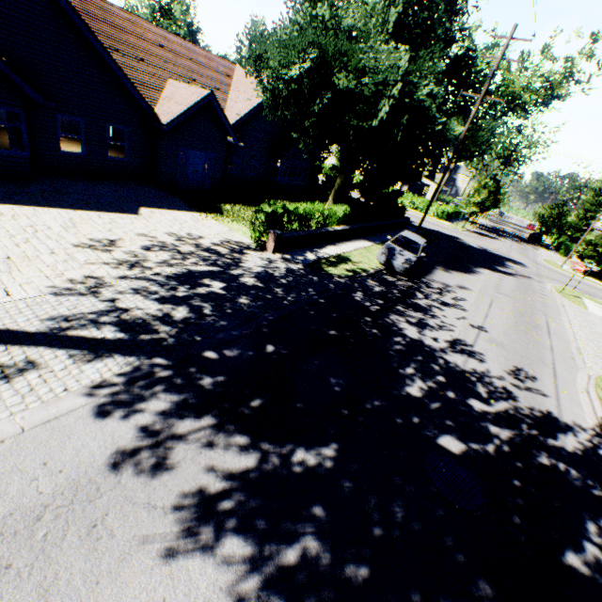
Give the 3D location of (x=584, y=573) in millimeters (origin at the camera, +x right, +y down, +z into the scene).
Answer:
(4623, 4439, 4906)

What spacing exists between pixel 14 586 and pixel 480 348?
1227cm

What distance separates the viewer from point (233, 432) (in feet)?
17.3

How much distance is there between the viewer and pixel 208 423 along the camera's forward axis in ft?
17.3

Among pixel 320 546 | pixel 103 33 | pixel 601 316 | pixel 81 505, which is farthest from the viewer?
pixel 601 316

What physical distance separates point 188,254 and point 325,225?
26.8ft

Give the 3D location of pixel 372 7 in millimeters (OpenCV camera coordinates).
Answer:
(3903, -15894, 16328)

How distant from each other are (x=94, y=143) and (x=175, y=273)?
10507mm

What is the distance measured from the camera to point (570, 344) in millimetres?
13727

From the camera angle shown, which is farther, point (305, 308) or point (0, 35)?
point (0, 35)

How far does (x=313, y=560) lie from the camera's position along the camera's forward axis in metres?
4.01

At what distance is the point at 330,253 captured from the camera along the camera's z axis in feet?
49.6

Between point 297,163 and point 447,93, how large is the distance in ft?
37.9

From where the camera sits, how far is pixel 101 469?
421cm

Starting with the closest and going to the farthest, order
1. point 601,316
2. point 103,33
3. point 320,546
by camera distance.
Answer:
point 320,546, point 103,33, point 601,316

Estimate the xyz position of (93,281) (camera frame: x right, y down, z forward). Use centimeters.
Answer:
(-542, -50, 786)

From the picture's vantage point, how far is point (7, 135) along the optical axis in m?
17.2

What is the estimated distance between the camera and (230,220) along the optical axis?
15.4 meters

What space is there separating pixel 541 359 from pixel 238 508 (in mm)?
12413

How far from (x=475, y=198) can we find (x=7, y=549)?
4428cm

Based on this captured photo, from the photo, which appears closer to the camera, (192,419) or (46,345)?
(192,419)

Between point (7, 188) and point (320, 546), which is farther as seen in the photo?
point (7, 188)

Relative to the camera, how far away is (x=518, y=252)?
35.8 m
